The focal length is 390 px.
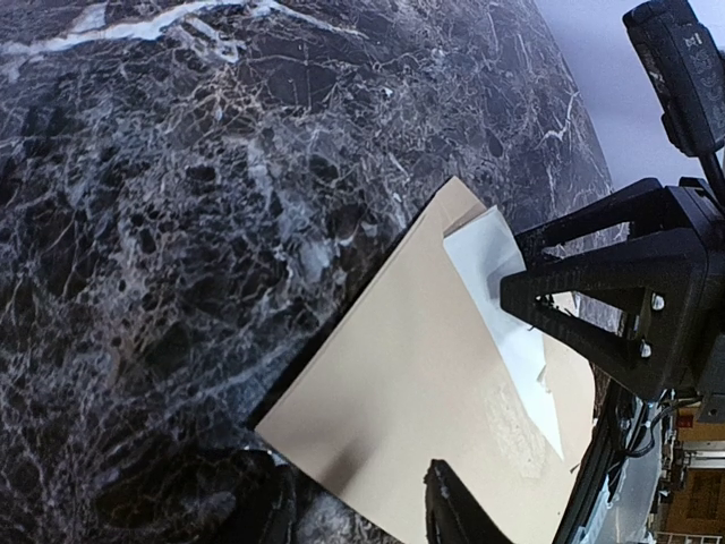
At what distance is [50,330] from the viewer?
65 millimetres

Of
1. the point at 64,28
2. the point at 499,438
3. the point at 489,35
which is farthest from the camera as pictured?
the point at 489,35

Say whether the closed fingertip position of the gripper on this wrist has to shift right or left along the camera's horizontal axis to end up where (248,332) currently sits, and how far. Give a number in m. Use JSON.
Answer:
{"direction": "left", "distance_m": 0.029}

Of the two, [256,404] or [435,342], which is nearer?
[256,404]

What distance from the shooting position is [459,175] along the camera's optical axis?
16.4 cm

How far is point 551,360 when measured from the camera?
186 millimetres

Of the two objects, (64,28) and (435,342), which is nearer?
(64,28)

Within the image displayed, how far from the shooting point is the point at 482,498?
0.141 metres

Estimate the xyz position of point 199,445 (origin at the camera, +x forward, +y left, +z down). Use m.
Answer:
(0.083, 0.037, 0.042)

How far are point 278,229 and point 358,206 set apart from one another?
3.1 centimetres

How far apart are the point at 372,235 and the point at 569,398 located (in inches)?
6.67

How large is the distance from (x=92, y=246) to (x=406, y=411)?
0.102 meters

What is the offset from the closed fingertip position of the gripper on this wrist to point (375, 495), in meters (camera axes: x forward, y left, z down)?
(0.018, -0.005, 0.017)

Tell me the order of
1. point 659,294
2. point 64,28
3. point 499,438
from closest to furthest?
point 64,28 → point 659,294 → point 499,438

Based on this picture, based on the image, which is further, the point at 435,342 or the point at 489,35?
the point at 489,35

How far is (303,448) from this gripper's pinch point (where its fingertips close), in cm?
1.8

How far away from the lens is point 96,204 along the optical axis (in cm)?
7.5

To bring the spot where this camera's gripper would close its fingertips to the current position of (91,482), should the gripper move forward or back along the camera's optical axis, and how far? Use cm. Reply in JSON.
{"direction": "back", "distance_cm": 2.8}

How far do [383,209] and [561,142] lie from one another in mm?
230

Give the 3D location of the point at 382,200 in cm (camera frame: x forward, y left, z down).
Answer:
(13.2, -1.0, -2.5)

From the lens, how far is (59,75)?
0.068 meters

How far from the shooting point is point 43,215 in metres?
0.066

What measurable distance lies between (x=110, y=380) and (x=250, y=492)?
0.152ft

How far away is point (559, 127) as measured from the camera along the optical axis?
27.6 cm

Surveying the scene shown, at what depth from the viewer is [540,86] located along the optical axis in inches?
10.56

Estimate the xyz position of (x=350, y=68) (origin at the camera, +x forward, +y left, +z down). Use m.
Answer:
(0.131, 0.001, -0.076)

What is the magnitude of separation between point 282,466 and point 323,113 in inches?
4.15
